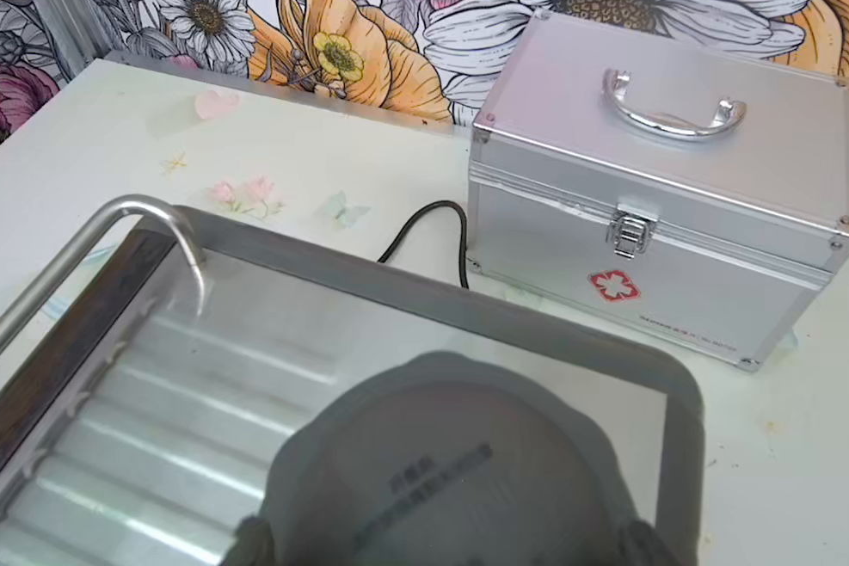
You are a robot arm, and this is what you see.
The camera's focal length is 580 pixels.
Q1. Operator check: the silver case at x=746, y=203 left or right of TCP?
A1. right

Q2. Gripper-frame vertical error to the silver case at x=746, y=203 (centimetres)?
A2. down by 7 centimetres

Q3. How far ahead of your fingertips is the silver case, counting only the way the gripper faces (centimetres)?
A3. approx. 28 centimetres

